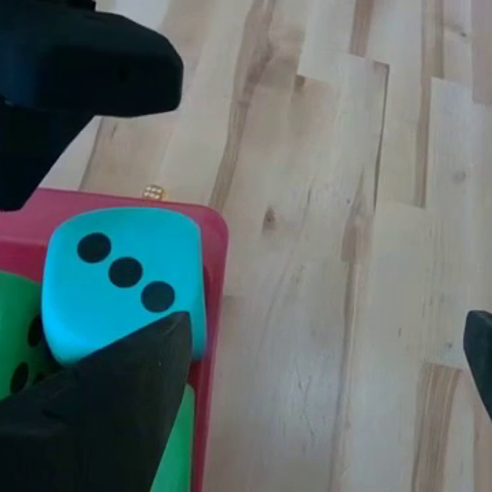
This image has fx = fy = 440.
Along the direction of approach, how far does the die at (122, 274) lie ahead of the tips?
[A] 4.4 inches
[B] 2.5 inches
A
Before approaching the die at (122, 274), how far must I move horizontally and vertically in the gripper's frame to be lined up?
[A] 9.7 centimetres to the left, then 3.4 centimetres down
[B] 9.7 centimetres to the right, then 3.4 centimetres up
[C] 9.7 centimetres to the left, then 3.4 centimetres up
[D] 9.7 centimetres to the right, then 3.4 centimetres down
A
